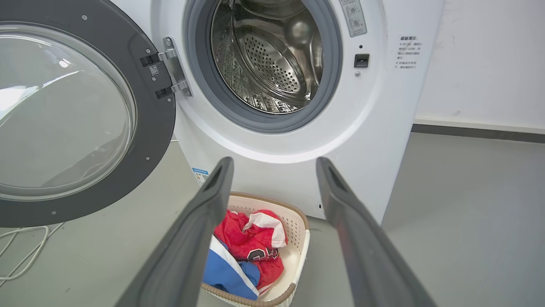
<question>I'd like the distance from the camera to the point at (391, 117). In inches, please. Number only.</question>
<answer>14.7</answer>
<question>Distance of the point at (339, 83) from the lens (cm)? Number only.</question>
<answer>39.3</answer>
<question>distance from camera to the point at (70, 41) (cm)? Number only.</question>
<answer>34.4</answer>
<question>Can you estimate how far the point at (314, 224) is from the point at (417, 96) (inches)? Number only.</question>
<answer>17.9</answer>
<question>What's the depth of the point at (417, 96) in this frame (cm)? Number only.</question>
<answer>33.8</answer>
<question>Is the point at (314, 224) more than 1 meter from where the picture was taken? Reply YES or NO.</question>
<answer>NO</answer>
